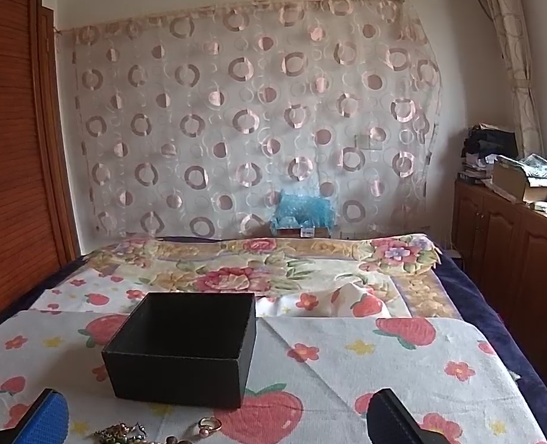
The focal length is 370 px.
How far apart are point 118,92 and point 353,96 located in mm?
1425

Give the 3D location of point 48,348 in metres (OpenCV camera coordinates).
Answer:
(-0.282, 0.153, 0.381)

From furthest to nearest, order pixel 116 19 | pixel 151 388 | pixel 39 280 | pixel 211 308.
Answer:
1. pixel 116 19
2. pixel 39 280
3. pixel 211 308
4. pixel 151 388

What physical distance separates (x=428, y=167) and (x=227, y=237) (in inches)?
52.95

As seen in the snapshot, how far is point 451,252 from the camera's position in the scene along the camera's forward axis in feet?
6.857

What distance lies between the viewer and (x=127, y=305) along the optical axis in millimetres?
1050

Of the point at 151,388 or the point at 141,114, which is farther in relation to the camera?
the point at 141,114

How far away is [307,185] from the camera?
2241 mm

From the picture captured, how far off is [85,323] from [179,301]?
16.4 cm

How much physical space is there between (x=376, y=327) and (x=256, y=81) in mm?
1922

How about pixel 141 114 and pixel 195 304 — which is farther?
pixel 141 114

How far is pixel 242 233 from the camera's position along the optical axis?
230.2 centimetres

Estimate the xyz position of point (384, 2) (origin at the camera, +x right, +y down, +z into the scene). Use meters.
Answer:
(0.714, -1.368, 1.901)

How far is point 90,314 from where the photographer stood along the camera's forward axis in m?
0.472

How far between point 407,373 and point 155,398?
0.253 meters

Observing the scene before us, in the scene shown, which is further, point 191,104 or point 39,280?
point 191,104

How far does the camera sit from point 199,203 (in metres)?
2.258

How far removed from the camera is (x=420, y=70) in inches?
78.56

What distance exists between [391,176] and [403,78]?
2.021ft

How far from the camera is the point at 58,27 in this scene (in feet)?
6.501

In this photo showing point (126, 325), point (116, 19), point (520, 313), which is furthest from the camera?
point (116, 19)

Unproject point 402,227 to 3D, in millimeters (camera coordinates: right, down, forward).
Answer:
(807, 8, 2221)

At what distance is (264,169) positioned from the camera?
2.216 metres
